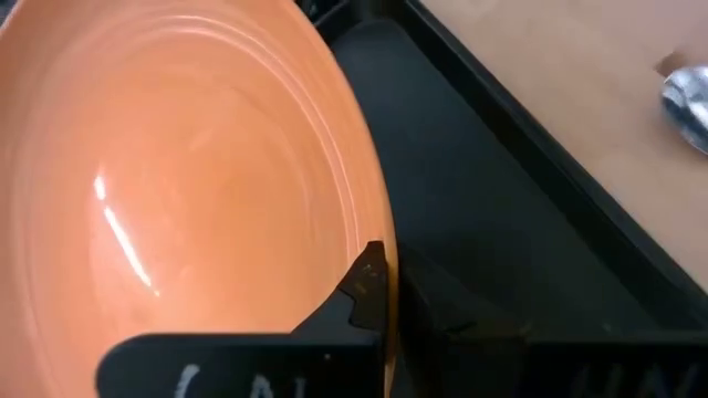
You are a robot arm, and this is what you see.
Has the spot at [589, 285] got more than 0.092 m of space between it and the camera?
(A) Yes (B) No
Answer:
(A)
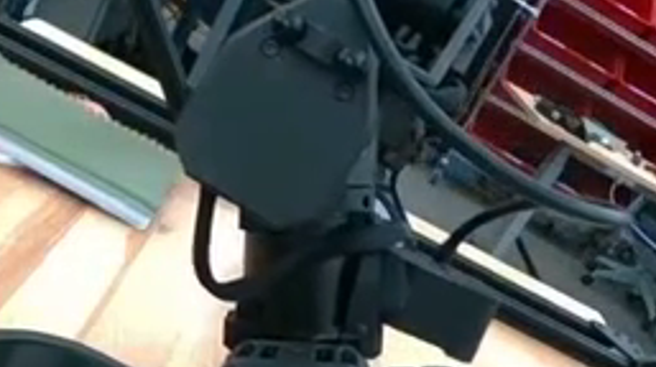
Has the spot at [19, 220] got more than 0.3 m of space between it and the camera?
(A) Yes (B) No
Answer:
(A)
